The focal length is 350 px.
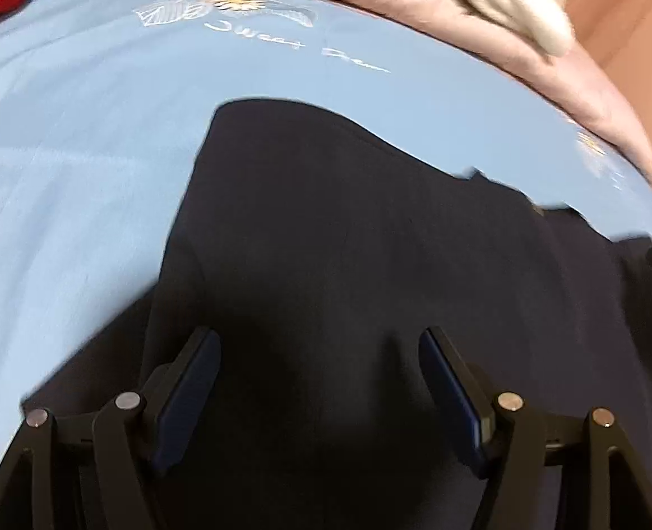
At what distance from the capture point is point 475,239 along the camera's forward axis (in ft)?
0.630

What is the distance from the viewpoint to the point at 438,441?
0.420 feet

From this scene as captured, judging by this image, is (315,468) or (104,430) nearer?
(104,430)

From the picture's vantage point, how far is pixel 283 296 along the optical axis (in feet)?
0.452

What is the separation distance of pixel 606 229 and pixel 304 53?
1.293 ft

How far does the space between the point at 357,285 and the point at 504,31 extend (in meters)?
0.447

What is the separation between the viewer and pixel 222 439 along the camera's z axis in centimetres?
10.9

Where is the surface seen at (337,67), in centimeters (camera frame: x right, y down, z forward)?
(1.0, -16.9, 26.0)

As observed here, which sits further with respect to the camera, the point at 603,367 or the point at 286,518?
the point at 603,367

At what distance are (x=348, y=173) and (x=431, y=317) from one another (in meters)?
0.086

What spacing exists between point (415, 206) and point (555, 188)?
9.15 inches

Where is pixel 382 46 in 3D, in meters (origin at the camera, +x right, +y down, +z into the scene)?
(0.060, -0.228, 0.305)

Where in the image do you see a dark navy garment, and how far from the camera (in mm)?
(351, 225), 163 mm

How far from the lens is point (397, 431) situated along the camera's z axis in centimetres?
12.7

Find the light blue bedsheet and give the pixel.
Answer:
[42,129]

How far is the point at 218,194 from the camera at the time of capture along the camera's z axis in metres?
0.150

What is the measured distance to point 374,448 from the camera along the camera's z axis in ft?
0.401

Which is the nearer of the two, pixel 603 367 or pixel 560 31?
pixel 603 367

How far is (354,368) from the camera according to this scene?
0.441 feet
